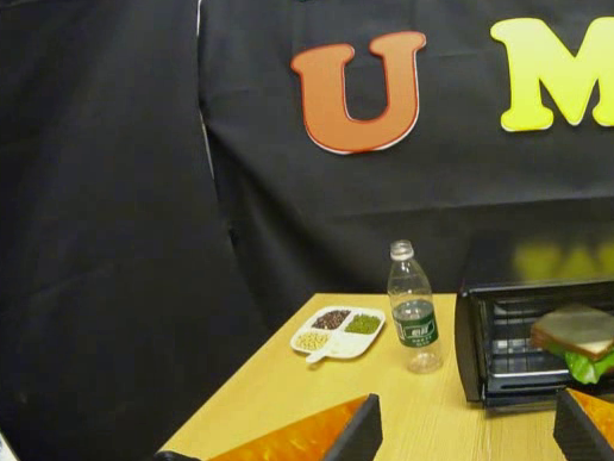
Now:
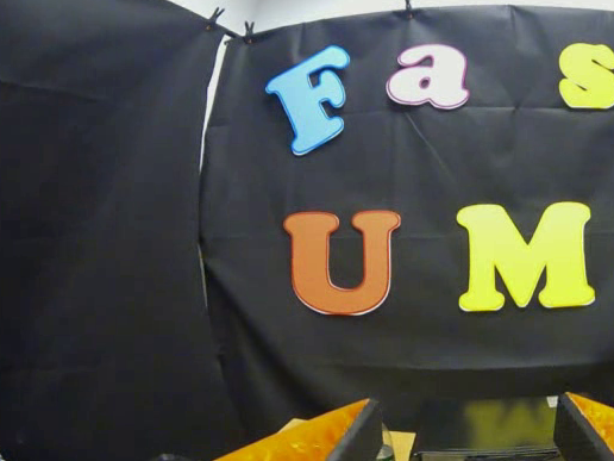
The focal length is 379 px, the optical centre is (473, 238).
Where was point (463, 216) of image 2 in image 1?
[498, 30]
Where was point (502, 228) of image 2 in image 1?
[544, 40]
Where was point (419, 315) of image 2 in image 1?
[455, 140]
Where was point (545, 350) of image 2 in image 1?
[604, 178]
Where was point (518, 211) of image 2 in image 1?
[560, 25]
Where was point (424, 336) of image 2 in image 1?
[462, 167]
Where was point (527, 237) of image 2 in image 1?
[573, 50]
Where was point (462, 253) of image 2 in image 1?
[500, 68]
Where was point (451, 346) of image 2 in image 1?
[495, 176]
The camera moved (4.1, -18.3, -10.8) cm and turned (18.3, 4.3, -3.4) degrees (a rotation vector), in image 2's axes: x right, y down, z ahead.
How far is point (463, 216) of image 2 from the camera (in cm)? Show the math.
Same point in image 1: (498, 30)
Lens distortion: too large to triangulate
Depth ≈ 91.9 cm
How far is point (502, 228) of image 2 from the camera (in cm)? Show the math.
Same point in image 1: (544, 40)
Lens distortion: too large to triangulate
Depth ≈ 91.9 cm
